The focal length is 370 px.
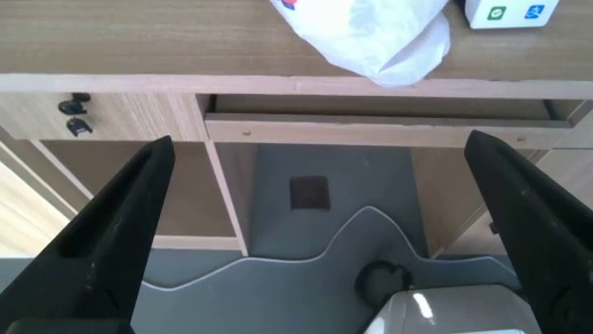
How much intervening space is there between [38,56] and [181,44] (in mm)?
166

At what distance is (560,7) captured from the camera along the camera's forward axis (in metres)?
0.501

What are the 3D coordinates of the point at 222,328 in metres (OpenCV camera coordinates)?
(-0.186, 0.403, 0.932)

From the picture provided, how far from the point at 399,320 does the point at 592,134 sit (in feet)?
1.580

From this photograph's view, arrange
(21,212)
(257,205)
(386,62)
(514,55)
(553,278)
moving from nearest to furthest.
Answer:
(553,278), (386,62), (514,55), (21,212), (257,205)

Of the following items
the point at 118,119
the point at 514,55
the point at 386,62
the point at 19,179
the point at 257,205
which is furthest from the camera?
the point at 257,205

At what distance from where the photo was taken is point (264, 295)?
3.208ft

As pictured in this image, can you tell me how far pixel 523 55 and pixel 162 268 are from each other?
0.931 m

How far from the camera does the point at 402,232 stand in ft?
3.559

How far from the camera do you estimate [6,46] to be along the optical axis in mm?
432

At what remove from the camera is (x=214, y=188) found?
3.323ft

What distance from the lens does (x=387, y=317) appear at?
791mm

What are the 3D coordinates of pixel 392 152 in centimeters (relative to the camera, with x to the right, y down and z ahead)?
(30.9, -4.5, 122.6)

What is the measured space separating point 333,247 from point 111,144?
62.6 centimetres

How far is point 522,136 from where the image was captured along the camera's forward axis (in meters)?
0.547

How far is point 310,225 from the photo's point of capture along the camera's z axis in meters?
1.084

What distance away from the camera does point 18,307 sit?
7.0 centimetres

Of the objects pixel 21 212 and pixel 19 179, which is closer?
pixel 19 179

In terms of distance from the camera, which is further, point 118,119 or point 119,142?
point 119,142

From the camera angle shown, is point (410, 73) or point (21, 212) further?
point (21, 212)

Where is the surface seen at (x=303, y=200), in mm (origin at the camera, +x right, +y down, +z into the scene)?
(19, 101, 1122)

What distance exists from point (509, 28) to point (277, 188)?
78.0 centimetres

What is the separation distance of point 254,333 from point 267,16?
2.495 feet
